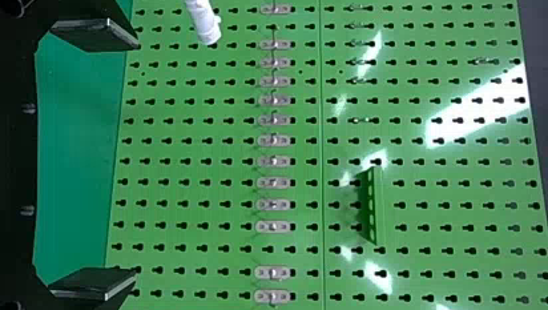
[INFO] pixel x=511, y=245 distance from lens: 61.8 cm.
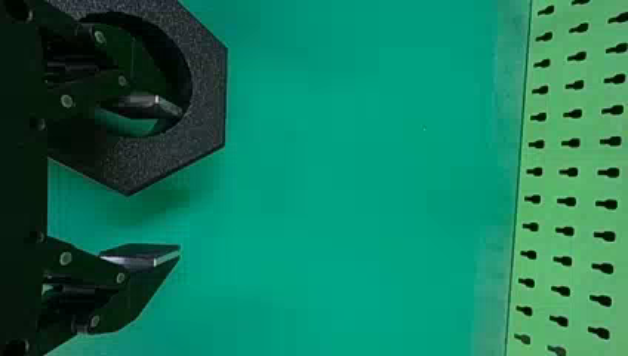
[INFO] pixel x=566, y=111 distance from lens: 55.0 cm.
